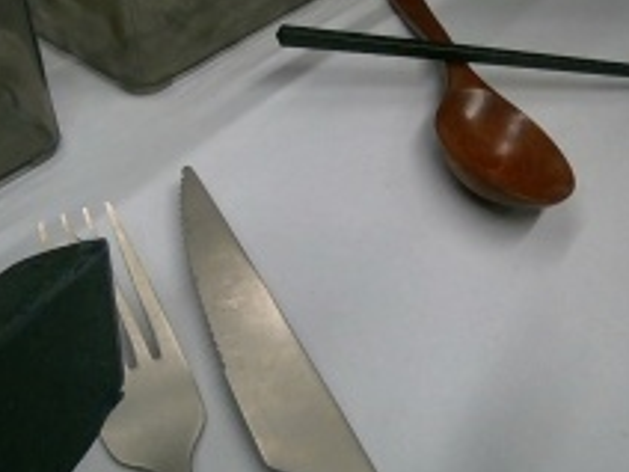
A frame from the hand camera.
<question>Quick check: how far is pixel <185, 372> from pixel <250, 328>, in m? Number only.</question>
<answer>0.019</answer>
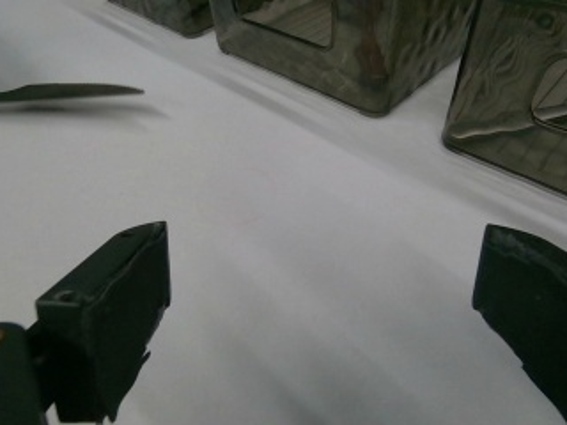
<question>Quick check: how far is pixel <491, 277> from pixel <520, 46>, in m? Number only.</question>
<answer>0.111</answer>
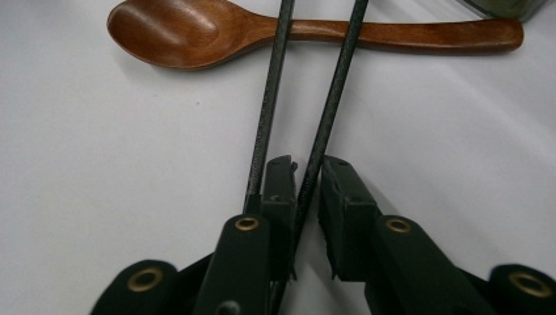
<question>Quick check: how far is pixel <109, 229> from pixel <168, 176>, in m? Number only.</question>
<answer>0.031</answer>
